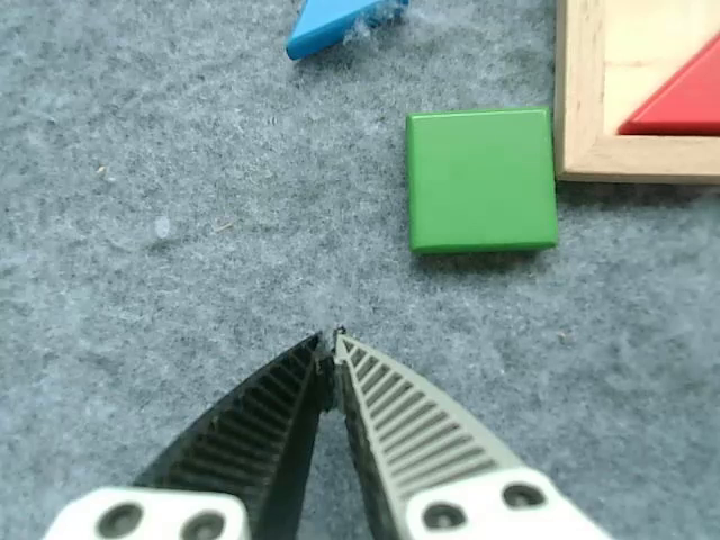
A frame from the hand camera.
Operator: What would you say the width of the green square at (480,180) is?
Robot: 3.5 centimetres
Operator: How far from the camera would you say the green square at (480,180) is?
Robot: 12.4 centimetres
